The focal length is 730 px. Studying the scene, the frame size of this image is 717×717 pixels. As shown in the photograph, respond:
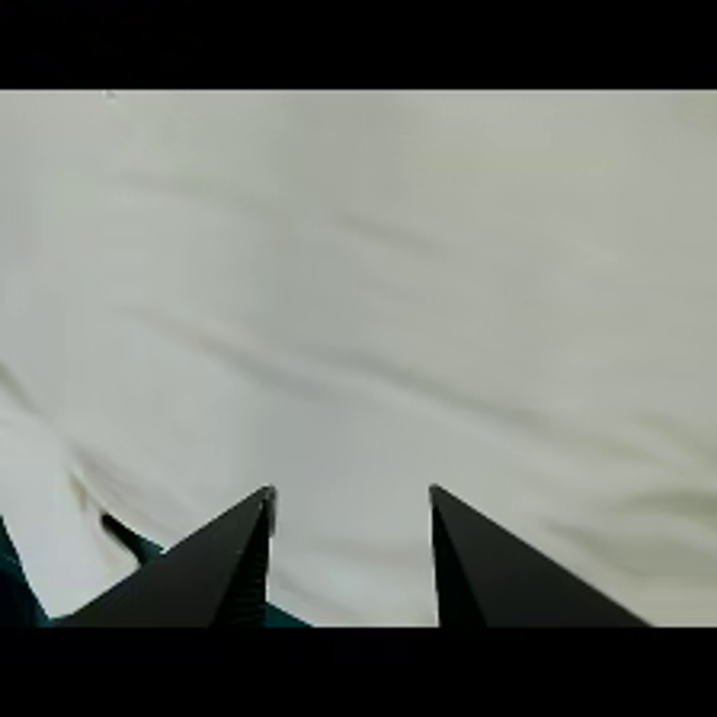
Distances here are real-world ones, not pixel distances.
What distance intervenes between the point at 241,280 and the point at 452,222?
0.112 metres

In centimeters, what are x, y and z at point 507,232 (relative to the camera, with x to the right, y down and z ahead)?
(7.2, -6.1, 26.8)

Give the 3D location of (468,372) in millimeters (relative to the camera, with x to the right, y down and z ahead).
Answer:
(63, -10, 294)

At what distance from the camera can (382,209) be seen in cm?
29.5

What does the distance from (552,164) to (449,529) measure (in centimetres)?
16.4

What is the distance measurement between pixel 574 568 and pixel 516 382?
79mm

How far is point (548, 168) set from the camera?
0.253 m

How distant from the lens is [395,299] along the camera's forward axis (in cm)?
30.4

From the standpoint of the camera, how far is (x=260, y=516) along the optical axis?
0.492 ft

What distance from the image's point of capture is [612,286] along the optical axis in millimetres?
252

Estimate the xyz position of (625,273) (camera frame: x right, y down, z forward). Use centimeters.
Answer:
(10.6, -4.2, 24.8)

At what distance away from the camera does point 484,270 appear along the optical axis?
0.278 metres

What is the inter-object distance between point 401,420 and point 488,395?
0.144ft

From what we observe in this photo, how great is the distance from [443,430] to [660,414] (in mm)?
86

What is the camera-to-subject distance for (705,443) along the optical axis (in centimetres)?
24.9

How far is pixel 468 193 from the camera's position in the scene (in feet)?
0.890

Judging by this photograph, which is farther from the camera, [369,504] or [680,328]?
[369,504]

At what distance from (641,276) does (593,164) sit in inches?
1.60

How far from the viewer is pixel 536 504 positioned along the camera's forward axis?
29.5cm
